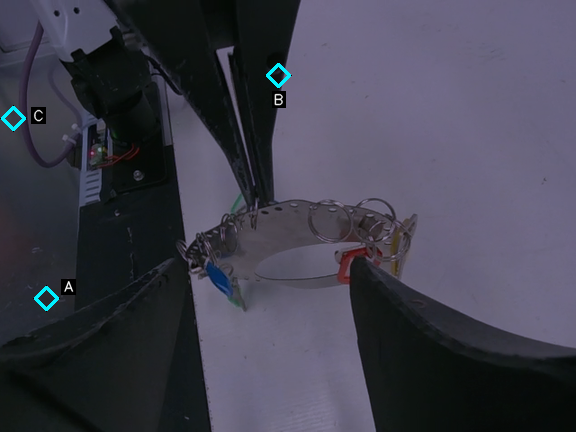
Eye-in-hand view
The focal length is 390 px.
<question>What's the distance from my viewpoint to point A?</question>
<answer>41.0 centimetres</answer>
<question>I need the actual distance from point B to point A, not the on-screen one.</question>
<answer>40.0 centimetres</answer>
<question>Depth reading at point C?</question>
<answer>57.1 centimetres</answer>
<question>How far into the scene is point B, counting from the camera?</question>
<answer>14.2 centimetres</answer>
